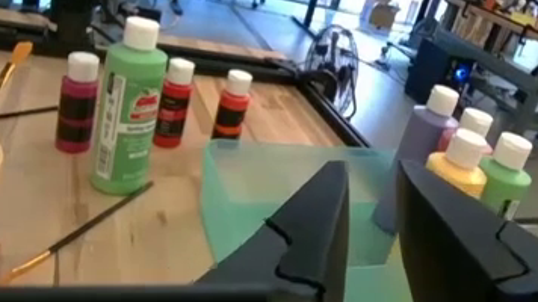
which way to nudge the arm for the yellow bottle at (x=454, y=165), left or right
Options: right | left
right
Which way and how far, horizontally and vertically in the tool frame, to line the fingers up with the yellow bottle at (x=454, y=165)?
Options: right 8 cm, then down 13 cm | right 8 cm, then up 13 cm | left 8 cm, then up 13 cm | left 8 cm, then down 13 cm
right 8 cm, then down 13 cm
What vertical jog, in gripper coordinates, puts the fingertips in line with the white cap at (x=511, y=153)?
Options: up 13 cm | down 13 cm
down 13 cm
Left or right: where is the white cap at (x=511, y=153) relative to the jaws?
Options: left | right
right
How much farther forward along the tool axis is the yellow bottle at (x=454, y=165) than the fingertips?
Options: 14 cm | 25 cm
25 cm
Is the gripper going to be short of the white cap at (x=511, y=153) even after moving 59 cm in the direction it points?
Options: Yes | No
No
